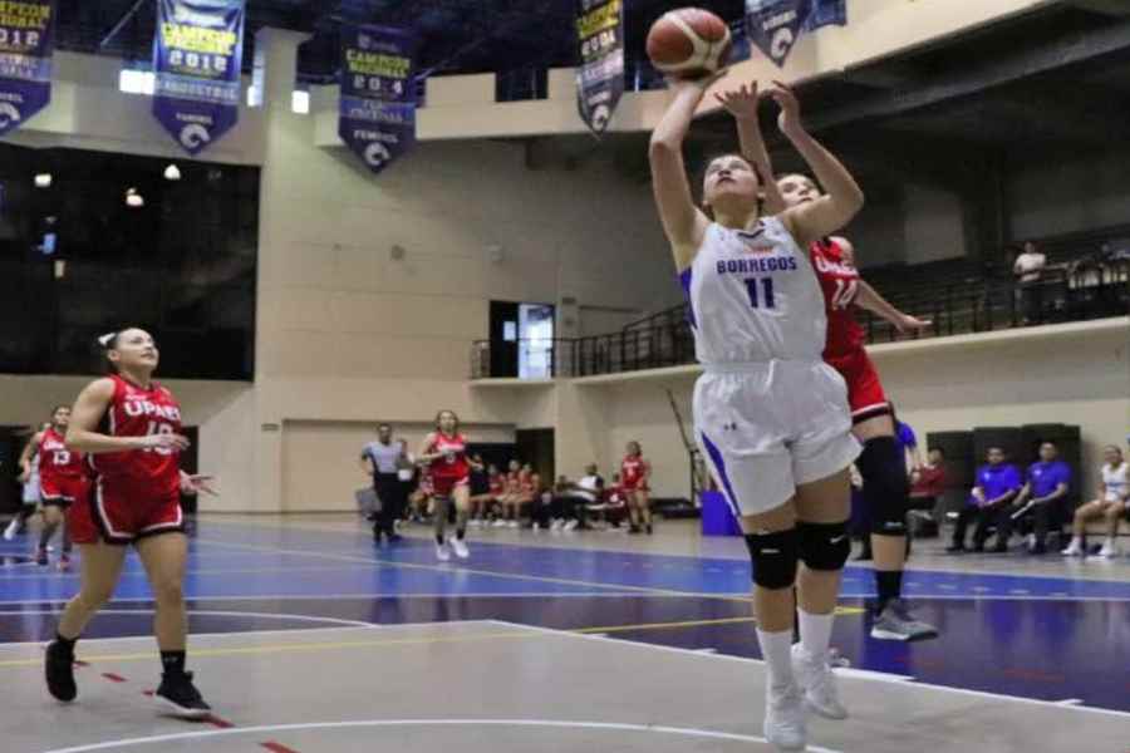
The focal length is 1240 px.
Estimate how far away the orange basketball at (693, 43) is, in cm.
409.4
